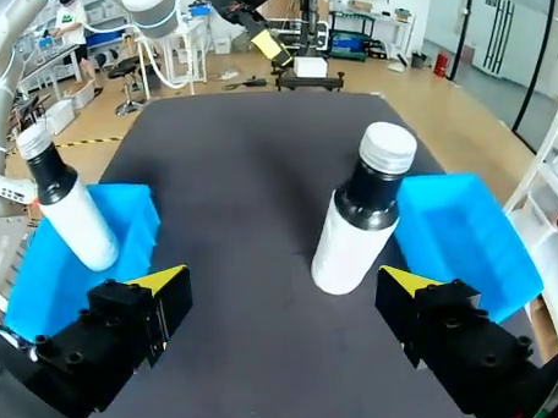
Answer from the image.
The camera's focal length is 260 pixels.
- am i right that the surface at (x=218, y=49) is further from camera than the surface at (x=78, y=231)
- yes
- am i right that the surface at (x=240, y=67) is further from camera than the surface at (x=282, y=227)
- yes
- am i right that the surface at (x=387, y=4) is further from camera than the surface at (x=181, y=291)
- yes
